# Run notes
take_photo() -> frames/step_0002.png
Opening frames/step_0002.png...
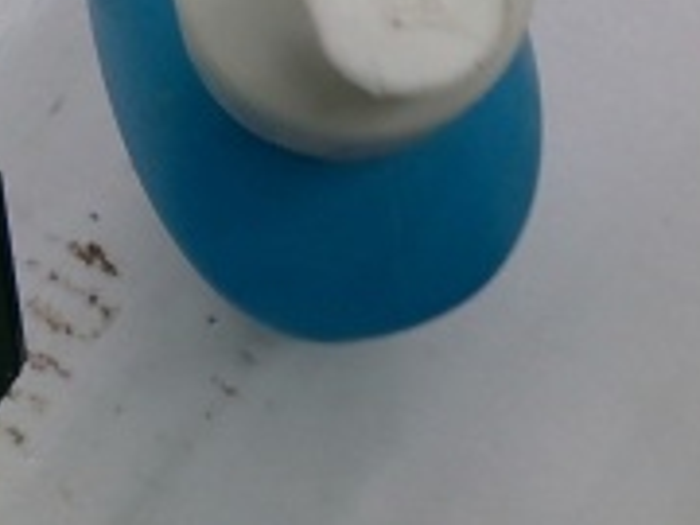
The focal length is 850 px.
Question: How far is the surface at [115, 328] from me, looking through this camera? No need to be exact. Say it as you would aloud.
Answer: ten inches

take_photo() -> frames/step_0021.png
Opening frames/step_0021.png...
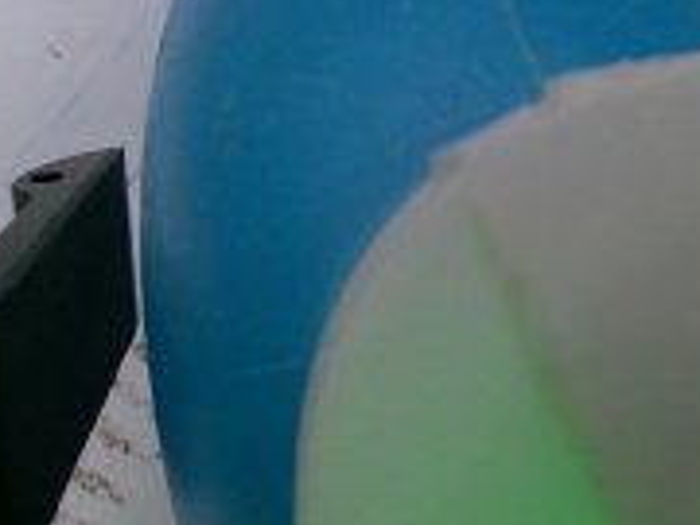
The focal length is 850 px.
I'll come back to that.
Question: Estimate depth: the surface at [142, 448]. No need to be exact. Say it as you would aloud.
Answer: eight inches

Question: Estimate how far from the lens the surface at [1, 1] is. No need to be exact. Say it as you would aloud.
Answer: nine inches

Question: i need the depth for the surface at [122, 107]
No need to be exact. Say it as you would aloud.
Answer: nine inches

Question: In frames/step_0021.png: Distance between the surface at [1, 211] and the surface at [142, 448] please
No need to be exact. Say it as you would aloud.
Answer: three inches

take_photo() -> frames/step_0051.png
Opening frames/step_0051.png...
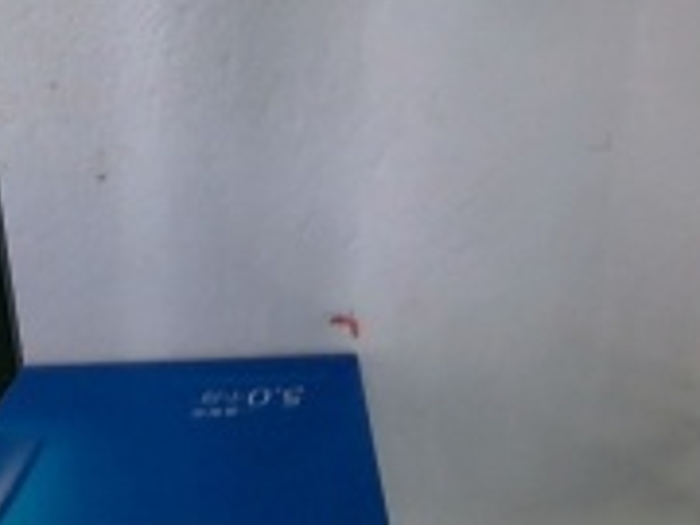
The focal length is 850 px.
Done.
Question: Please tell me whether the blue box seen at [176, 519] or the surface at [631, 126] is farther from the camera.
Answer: the surface at [631, 126]

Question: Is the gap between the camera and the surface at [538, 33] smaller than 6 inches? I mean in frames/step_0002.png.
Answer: no

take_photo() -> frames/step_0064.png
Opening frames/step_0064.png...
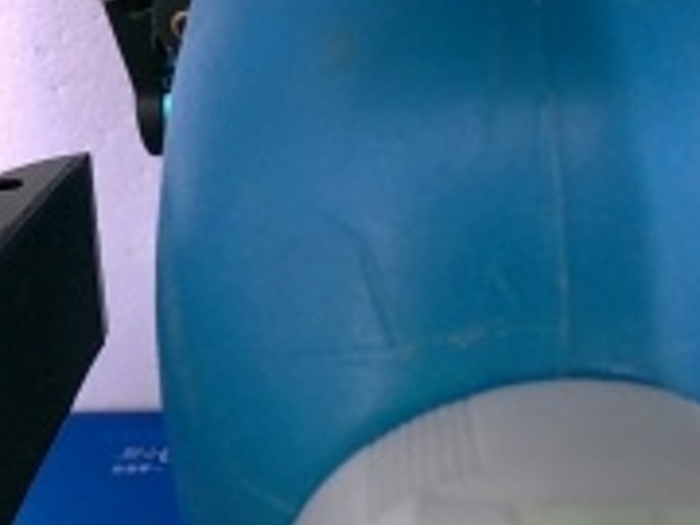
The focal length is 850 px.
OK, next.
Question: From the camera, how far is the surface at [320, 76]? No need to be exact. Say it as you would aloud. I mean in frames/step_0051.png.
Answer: ten inches

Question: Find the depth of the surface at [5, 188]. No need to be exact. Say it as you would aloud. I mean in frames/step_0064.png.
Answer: four inches

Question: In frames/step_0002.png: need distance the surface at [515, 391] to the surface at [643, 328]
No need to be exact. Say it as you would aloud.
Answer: two inches

